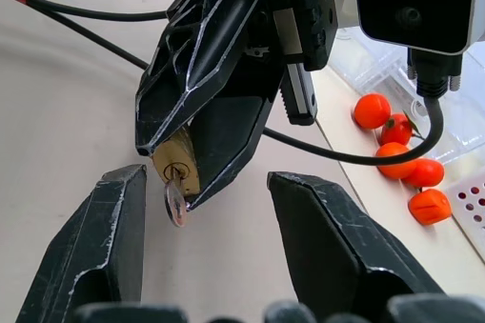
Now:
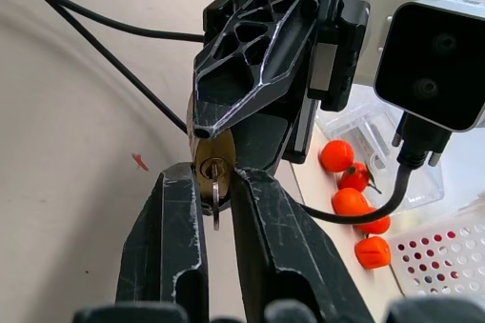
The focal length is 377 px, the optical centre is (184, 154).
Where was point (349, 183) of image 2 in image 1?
[390, 137]
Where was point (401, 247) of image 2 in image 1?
[462, 195]
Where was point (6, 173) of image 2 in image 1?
[21, 193]
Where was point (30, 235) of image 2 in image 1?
hidden
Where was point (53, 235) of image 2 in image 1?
hidden
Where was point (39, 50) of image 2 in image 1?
[37, 68]
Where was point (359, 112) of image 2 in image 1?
[390, 59]
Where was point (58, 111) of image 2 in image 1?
[64, 124]
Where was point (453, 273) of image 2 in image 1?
out of view
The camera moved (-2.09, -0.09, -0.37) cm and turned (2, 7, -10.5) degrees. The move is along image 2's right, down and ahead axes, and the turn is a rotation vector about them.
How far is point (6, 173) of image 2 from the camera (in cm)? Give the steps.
Match in image 1: (21, 193)
Lens distortion: small
Corrected for the turn = (21, 193) rotated by (-2, -7, 10.5) degrees = (-43, 172)
Disparity in x = -43 - 6 = -49 px
Pixels from centre = -43 - 184 = -227 px
Depth = (focal length * move right - pixels from centre * move ahead) / disparity = (377 * (-2.09) - (-227) * (-0.37)) / (-49) = (-787.93 - 83.99) / (-49) = -871.92 / (-49) = 17.8 cm
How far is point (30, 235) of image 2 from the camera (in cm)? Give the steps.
Match in image 1: hidden, so can't triangulate
Depth ~ 17.5 cm
